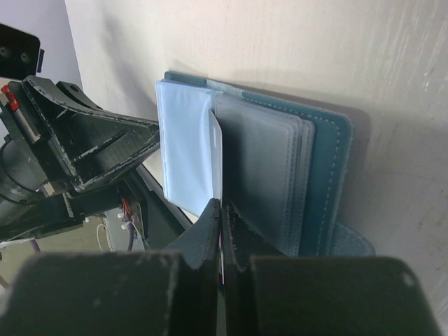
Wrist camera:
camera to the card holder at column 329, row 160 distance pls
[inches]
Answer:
4.1 inches
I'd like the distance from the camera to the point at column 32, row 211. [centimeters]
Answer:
32.2 centimeters
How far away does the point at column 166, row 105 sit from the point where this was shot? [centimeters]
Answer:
19.1 centimeters
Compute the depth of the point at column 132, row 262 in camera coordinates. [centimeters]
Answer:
3.3 centimeters
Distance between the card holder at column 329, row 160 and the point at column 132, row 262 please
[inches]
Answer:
3.5 inches
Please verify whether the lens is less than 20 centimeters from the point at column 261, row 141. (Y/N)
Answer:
Y
